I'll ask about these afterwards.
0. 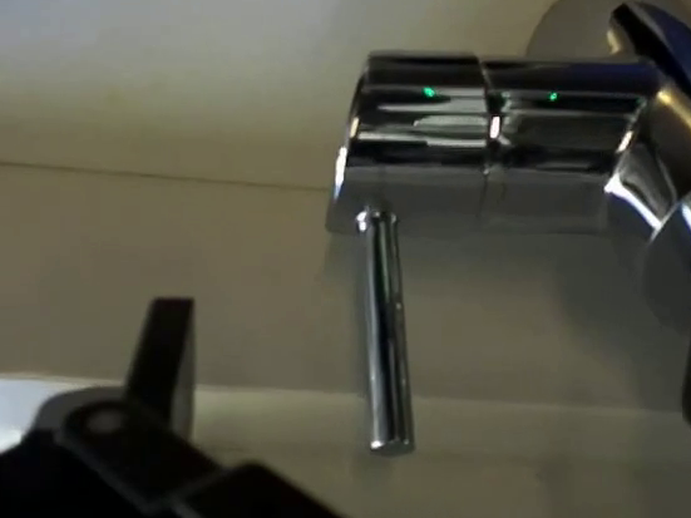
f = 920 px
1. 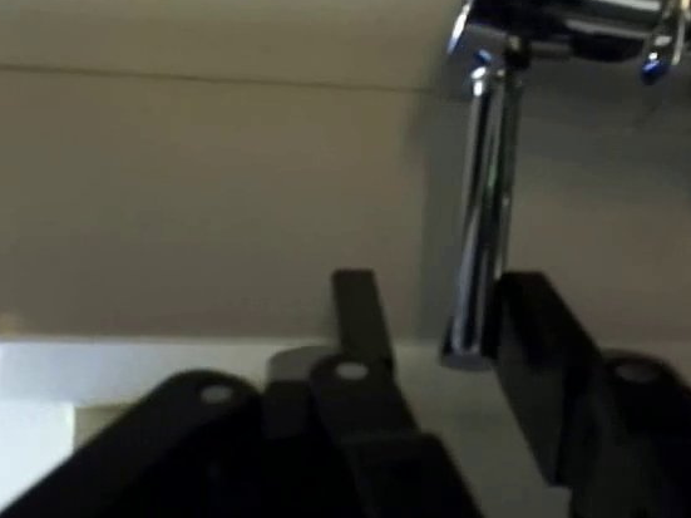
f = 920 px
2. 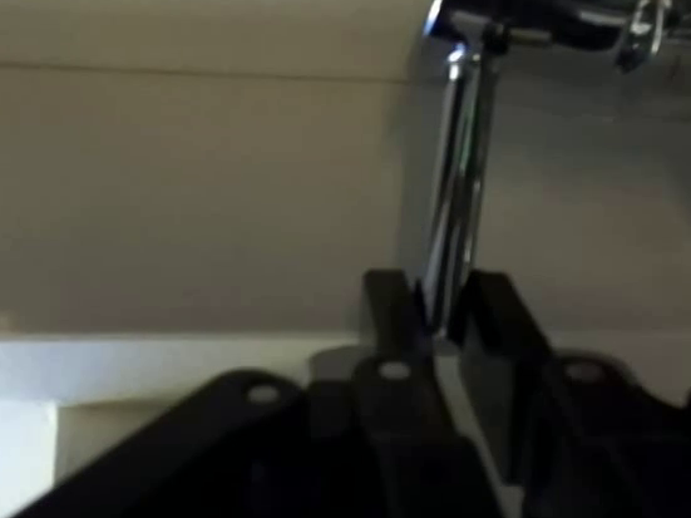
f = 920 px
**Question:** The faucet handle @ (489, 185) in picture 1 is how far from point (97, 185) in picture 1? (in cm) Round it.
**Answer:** Around 9 centimeters.

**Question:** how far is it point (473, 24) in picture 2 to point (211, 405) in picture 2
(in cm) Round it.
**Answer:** approx 9 centimeters

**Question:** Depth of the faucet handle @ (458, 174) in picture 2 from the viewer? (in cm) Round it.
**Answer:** I'd say 17 centimeters.

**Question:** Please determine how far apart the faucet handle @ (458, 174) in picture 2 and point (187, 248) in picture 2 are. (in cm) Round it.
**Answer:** I'd say 7 centimeters.

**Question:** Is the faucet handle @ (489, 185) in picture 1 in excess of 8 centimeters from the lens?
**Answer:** yes

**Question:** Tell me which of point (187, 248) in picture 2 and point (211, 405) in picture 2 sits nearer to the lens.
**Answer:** The nearer one is point (211, 405) in picture 2.

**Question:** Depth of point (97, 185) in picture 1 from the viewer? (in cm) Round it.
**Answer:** I'd estimate 22 centimeters.

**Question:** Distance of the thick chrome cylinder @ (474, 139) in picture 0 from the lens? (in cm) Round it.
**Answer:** 23 centimeters.

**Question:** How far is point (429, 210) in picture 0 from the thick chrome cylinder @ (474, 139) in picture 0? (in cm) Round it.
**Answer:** It comes to 2 centimeters.

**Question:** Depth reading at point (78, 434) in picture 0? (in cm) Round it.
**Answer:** I'd estimate 11 centimeters.

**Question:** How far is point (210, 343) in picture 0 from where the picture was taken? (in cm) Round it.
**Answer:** Depth: 25 centimeters.

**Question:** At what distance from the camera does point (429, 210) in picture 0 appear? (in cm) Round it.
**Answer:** 24 centimeters, roughly.

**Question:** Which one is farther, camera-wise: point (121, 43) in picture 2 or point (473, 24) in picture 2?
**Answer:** Point (121, 43) in picture 2, I'd say.

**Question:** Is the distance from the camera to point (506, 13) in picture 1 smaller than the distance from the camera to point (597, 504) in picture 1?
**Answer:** no

